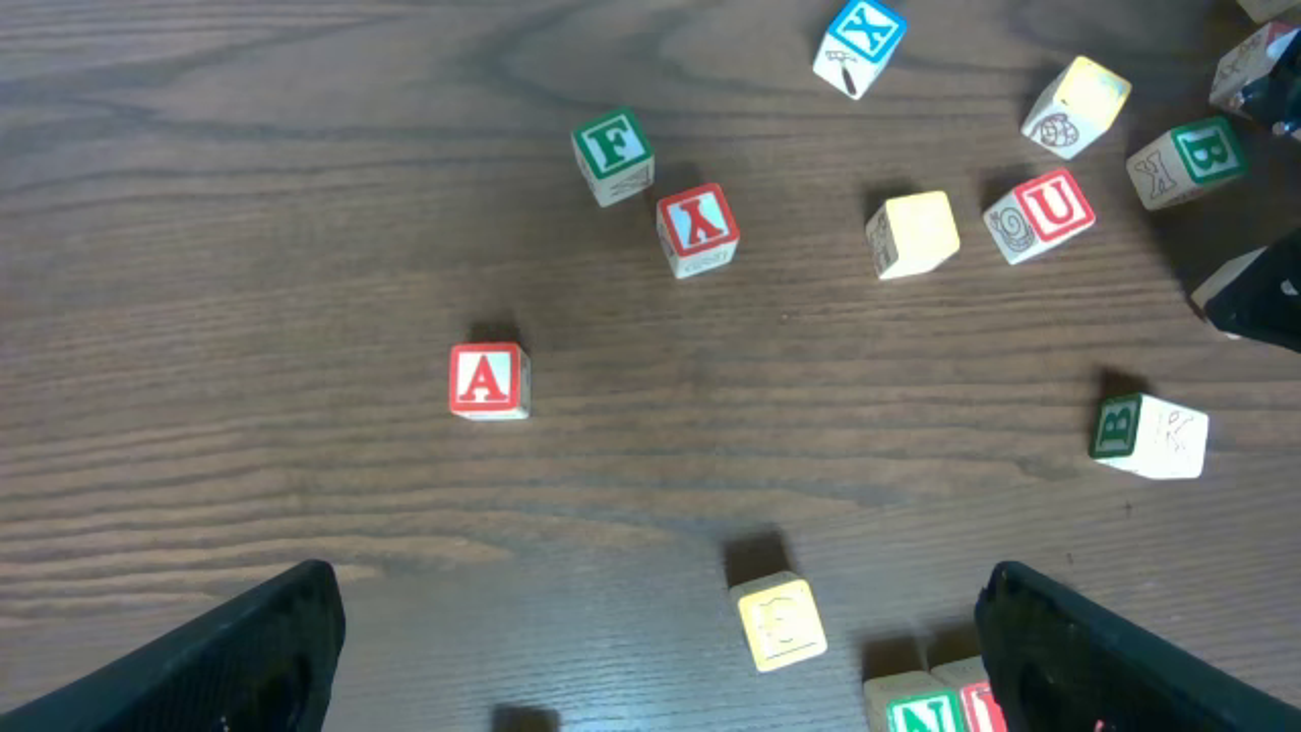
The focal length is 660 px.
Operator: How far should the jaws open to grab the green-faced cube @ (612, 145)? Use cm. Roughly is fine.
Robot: 3 centimeters
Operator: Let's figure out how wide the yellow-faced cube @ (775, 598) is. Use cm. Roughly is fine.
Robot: 3 centimeters
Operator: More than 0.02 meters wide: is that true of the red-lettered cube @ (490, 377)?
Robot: yes
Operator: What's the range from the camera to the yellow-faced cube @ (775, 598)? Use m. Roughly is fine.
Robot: 0.27 meters
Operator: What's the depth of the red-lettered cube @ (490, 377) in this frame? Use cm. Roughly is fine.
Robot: 28 centimeters
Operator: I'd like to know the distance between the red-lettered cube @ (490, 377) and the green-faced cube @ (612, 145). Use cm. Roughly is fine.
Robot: 12 centimeters
